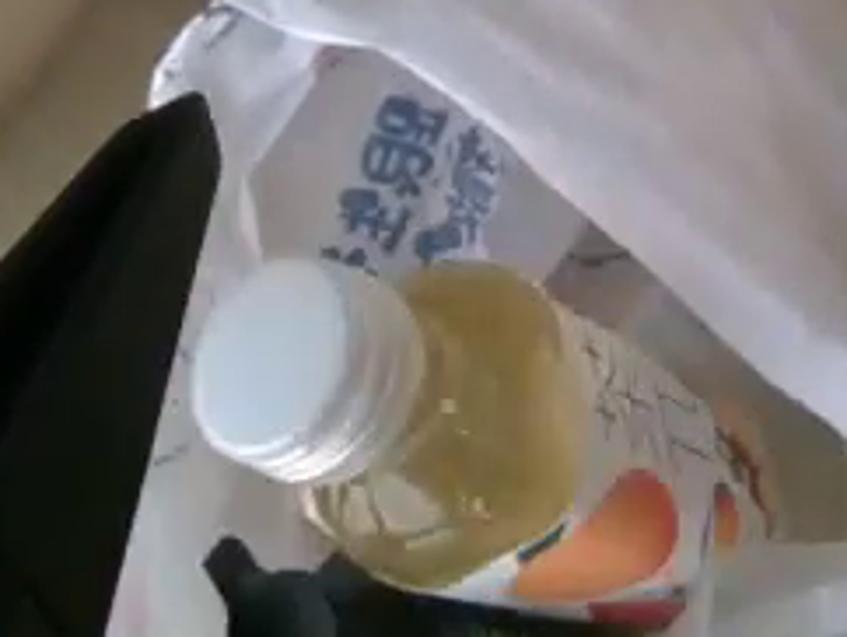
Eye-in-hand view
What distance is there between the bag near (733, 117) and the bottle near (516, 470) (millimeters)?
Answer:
104mm
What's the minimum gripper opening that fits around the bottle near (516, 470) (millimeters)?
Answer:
62mm
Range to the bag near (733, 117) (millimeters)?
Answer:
273mm
